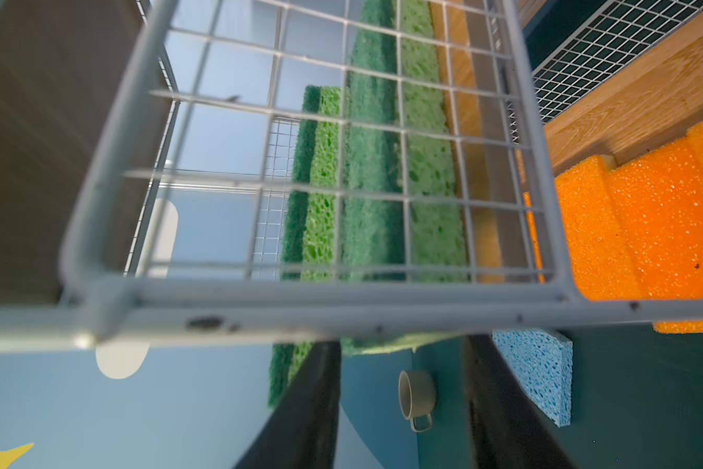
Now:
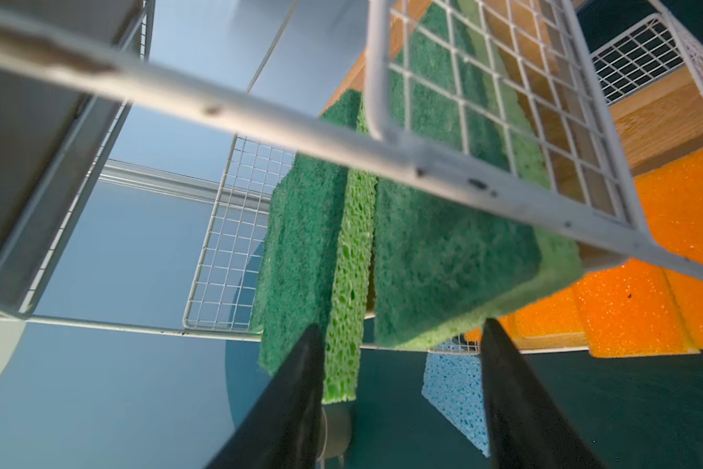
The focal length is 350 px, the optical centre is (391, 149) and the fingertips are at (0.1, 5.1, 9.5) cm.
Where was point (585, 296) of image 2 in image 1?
[645, 267]
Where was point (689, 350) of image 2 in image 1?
out of view
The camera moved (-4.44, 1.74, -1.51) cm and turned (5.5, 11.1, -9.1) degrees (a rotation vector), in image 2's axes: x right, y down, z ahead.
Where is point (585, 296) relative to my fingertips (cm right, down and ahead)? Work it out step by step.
Same point in image 1: (645, 267)
Lens distortion: small
With the camera's turn undone = (645, 267) rotated by (-5.5, -11.1, 9.1) degrees = (539, 322)
Shift in x = 539 − 585 = -46 px
Pixels from centre = 539 − 391 = 148 px
Depth = (focal length × move right − pixels from centre × move ahead) ÷ shift = (350 × (-4.44) − 148 × (-1.51)) ÷ (-46) = (-1554 − (-223.48)) ÷ (-46) = -1330.52 ÷ (-46) = 28.9 cm
Right of the camera ≈ 16.1 cm
Down from the camera ≈ 11.4 cm
From the fingertips = (right, down, depth) − fingertips = (16.1, 11.4, 28.9) − (0.1, 5.1, 9.5) = (16.0, 6.3, 19.4) cm
Between the fingers? no
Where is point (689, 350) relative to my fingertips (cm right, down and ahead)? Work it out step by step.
Same point in image 1: out of view, so can't triangulate
Depth ≈ 23.5 cm
Right of the camera ≈ 20.0 cm
Down from the camera ≈ 12.7 cm
From the fingertips = (right, down, depth) − fingertips = (20.0, 12.7, 23.5) − (0.1, 5.1, 9.5) = (19.9, 7.6, 14.0) cm
Between the fingers? no
